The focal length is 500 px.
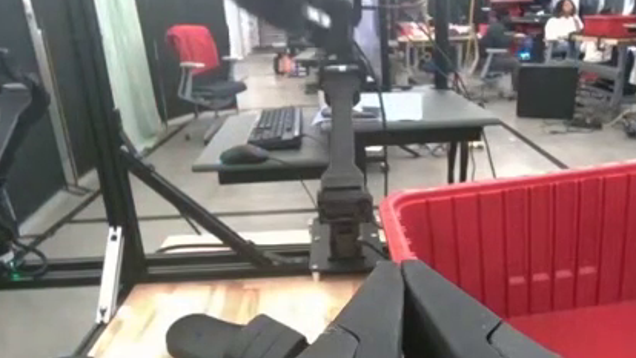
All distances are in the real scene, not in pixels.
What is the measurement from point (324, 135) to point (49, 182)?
9.885 feet

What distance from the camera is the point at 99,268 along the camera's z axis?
0.890m

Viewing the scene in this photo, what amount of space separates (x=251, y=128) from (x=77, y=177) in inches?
114.61

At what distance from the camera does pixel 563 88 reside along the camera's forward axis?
4.606 m

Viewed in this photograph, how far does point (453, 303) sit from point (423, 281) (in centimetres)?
1.1

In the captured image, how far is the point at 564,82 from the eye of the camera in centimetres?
458.2

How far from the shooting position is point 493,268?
64.0 cm

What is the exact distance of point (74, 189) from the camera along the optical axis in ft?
12.851

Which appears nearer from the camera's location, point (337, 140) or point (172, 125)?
point (337, 140)

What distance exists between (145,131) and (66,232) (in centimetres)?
160.7

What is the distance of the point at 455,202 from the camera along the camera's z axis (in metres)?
0.612

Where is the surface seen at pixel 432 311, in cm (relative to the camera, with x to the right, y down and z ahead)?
(1.8, 2.1, 7.8)

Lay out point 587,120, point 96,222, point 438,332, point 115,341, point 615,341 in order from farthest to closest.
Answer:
point 587,120 → point 96,222 → point 115,341 → point 615,341 → point 438,332

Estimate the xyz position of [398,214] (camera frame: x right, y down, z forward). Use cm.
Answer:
(9.6, 4.2, 58.4)

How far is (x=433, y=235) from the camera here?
0.624 metres

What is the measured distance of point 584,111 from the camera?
472.1 centimetres

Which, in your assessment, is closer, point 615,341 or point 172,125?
point 615,341

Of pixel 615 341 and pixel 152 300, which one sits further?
pixel 152 300

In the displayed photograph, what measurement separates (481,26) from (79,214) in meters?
4.288

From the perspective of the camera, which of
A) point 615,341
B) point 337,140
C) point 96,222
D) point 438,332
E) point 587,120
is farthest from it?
point 587,120

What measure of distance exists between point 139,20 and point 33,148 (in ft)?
5.570

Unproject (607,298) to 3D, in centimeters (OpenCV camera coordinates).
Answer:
(40.2, 16.6, 65.6)

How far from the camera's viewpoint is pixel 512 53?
17.222ft
